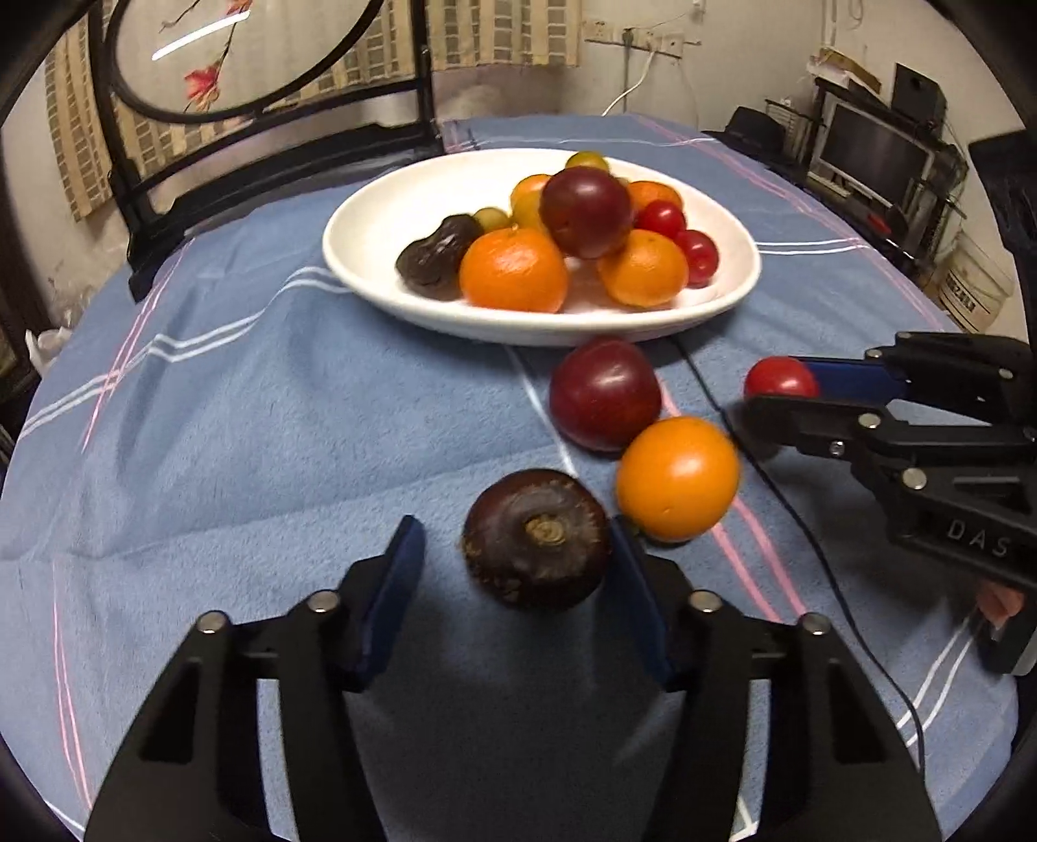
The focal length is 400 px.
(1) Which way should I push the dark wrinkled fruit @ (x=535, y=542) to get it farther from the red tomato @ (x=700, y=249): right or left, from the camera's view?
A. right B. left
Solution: B
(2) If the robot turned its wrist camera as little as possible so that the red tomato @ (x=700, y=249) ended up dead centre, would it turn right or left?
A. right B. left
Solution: A
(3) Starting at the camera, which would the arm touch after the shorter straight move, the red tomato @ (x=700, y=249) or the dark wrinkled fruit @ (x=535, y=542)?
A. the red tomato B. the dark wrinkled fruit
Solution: B
